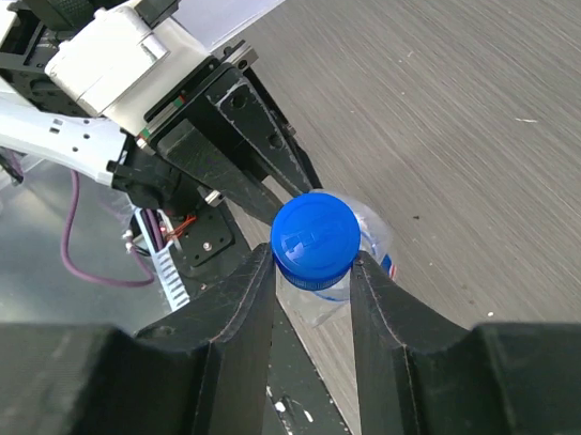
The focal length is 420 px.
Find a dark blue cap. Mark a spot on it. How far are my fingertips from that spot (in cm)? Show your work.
Where the fingertips would meet: at (312, 256), depth ≈ 14.9 cm
Dark blue cap: at (315, 230), depth ≈ 13.2 cm
Ahead = object depth − fingertip depth = 13.2 − 14.9 = -1.7 cm
Right of the fingertips ≈ 0.1 cm
Down from the fingertips ≈ -1.0 cm
Total distance = √(ahead² + right² + down²) = √((-1.7)² + 0.1² + (-1.0)²) = 2.0 cm
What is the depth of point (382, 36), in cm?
61.6
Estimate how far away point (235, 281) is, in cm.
10.6
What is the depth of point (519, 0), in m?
0.574
